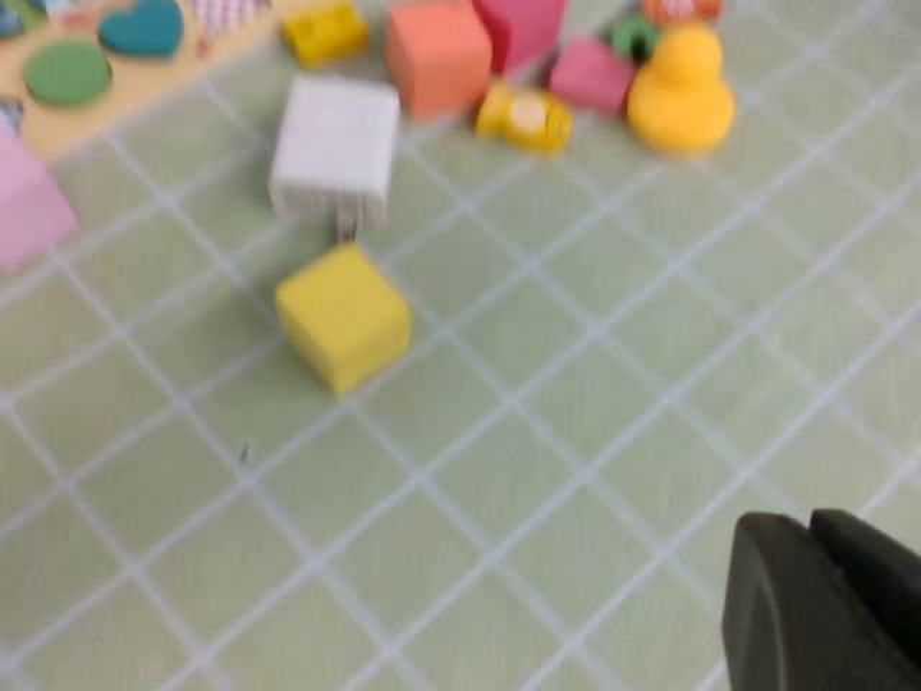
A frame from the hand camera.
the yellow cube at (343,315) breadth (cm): 4.5
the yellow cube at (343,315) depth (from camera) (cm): 32.8
